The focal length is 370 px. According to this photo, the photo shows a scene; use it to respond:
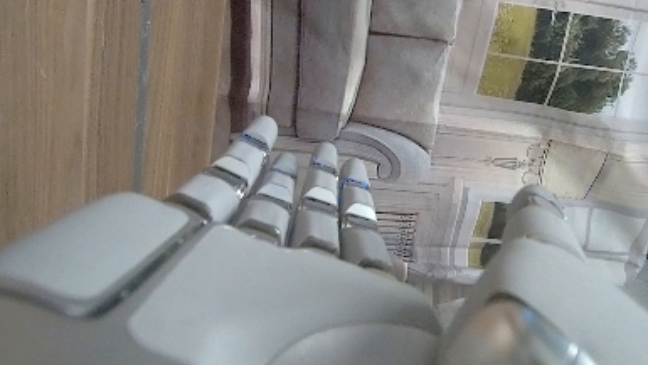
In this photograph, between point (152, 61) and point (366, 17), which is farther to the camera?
point (366, 17)

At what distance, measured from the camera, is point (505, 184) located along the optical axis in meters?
0.701

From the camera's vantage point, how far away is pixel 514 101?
643 millimetres

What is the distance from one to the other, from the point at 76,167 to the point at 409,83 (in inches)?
19.70

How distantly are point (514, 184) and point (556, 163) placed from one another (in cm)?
9.2

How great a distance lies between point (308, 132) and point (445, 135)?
0.258m

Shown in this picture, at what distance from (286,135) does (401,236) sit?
0.284 m

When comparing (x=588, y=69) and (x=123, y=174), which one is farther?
(x=588, y=69)

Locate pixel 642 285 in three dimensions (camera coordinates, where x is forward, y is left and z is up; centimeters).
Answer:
(114.5, -110.1, -33.2)

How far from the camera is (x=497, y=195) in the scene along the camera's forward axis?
705 millimetres

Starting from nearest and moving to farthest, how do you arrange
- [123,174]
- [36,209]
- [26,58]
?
1. [26,58]
2. [36,209]
3. [123,174]

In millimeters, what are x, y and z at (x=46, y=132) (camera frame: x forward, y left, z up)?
(325, 207, 37)

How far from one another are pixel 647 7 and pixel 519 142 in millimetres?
297

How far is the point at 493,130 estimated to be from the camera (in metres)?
0.676

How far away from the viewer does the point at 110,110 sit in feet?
1.305

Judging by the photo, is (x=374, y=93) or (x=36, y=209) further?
(x=374, y=93)

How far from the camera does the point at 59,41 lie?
316mm

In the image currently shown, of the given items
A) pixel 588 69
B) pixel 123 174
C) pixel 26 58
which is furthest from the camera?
pixel 588 69

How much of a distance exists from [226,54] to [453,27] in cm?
39.9

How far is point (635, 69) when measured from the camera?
22.97 inches

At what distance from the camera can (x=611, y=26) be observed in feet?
1.841

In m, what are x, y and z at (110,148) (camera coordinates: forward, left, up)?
(0.413, 0.207, 0.032)

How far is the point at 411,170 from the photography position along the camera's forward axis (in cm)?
70.1
